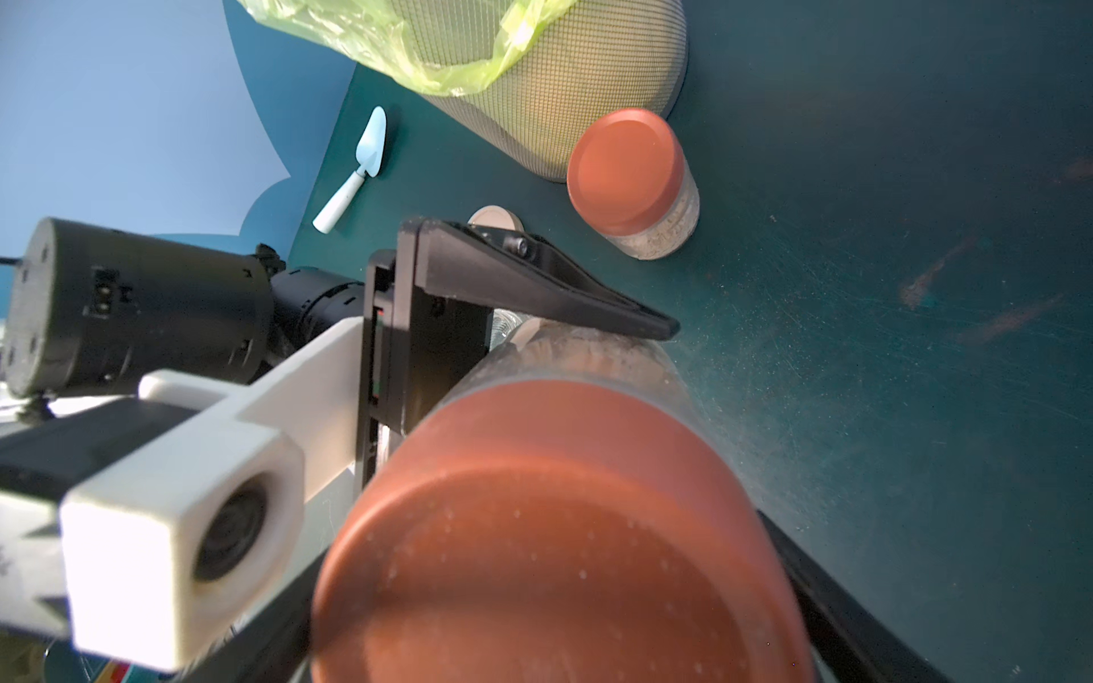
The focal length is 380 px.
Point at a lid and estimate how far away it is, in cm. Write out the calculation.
Location: (624, 179)
Endpoints: (585, 131), (666, 211)
Size in the image = √((666 − 585)² + (211 − 131)²) = 114 px
True size ≈ 8.3 cm
Depth = focal length × true size / size in the image = 380 × 8.3 / 114 = 27.7 cm
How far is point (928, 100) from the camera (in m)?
0.276
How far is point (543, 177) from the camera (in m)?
0.424
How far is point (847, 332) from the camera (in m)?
0.286
